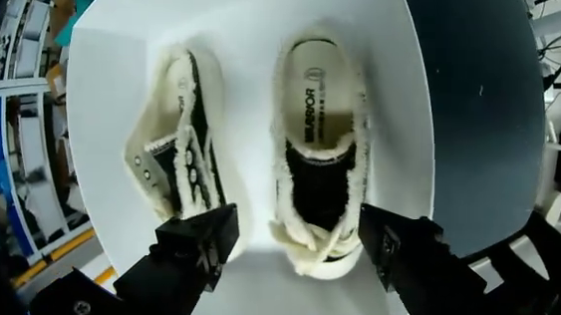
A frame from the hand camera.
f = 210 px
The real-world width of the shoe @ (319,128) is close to 0.06 meters.
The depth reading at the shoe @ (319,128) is 0.20 meters.
